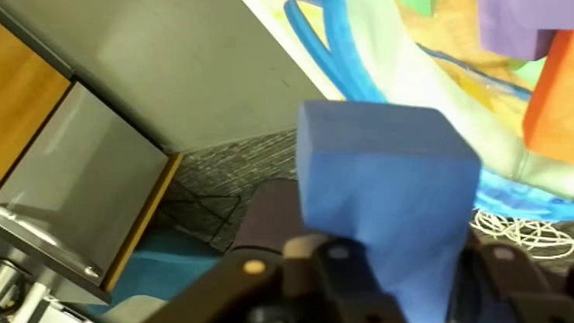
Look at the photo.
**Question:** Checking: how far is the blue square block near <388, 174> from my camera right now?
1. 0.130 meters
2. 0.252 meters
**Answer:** 1

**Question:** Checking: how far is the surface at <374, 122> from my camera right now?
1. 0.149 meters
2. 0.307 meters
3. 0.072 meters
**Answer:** 1

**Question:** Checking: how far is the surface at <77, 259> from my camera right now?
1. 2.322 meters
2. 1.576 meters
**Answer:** 1

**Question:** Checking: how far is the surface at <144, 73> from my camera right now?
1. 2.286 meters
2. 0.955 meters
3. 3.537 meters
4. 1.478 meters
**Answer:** 1

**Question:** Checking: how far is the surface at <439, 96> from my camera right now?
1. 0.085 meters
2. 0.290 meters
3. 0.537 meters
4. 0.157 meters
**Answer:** 2

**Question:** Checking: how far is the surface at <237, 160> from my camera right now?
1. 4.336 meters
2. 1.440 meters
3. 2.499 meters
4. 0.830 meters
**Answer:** 3

